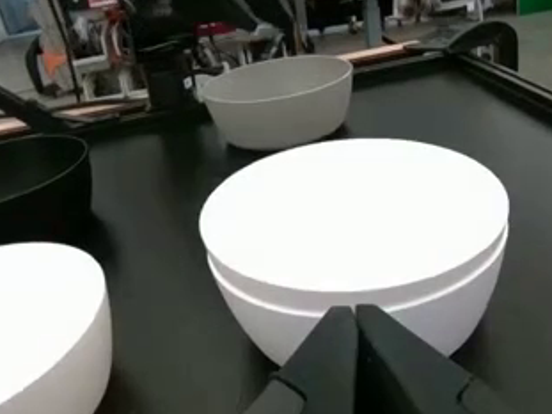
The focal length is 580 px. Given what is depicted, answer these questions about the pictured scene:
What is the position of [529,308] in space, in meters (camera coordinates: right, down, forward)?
(0.143, 0.057, 0.317)

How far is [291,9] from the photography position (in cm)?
53.8

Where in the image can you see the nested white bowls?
[355, 237]

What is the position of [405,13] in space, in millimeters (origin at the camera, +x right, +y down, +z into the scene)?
(792, -1178, 3523)

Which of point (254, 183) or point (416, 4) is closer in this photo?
point (254, 183)

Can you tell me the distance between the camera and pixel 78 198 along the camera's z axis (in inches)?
19.05

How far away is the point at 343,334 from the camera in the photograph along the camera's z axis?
8.8 centimetres

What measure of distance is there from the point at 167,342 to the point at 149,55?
44.2cm

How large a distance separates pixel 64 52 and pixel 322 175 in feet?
7.502

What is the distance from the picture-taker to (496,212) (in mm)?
273

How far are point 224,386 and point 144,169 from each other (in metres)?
0.335

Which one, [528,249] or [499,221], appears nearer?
[499,221]

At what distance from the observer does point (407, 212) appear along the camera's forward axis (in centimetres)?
29.9

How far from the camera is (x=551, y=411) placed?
254mm

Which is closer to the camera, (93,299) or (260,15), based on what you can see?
(93,299)

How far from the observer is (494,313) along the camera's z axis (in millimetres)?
319

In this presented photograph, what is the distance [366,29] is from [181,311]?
2.417 meters

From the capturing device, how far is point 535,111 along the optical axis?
22.10 inches
